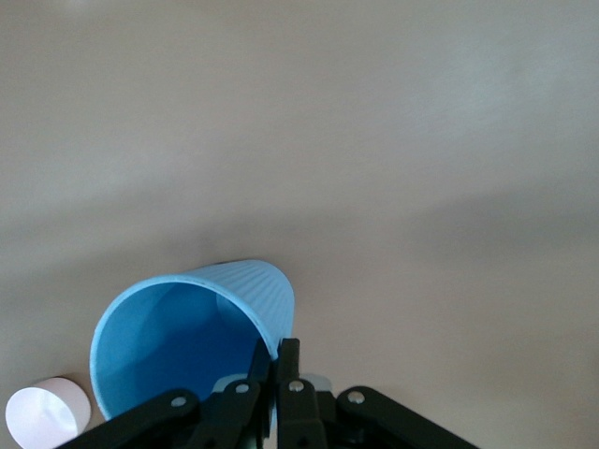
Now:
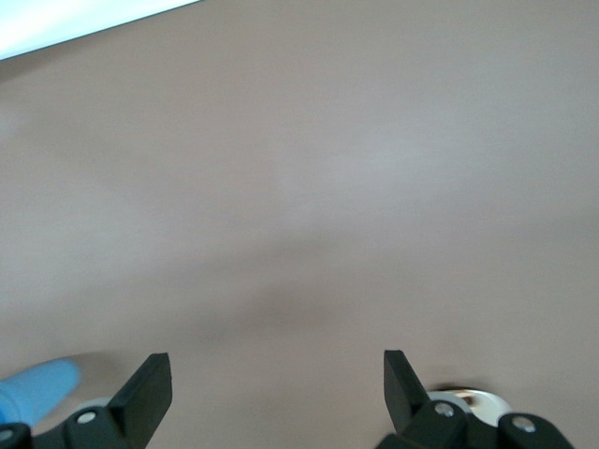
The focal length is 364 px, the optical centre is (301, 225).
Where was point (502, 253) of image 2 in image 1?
out of view
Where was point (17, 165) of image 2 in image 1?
[167, 27]
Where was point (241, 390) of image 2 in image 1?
[442, 303]
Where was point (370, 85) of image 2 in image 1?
out of view
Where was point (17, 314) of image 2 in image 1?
[167, 215]
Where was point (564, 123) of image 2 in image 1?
out of view
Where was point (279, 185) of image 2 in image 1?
[523, 37]
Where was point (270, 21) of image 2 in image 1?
out of view
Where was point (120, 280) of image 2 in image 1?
[296, 170]
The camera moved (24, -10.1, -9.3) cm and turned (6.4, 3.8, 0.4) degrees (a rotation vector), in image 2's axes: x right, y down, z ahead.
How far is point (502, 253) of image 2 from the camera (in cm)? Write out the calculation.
Match in image 1: out of view, so can't triangulate
Depth ≈ 48.7 cm
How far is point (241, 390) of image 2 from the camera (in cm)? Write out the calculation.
Match in image 1: (442, 303)
Lens distortion: small
Corrected for the turn = (442, 303) rotated by (-6.4, -3.8, -0.4) degrees = (419, 343)
Disparity in x = 419 − 241 = 178 px
Pixels from centre = 419 − 301 = 118 px
Depth = (focal length × move right − pixels from centre × move ahead) / disparity = (364 × 24 − 118 × (-9.3)) / 178 = (8736 − (-1097.4)) / 178 = 9833.4 / 178 = 55.2 cm
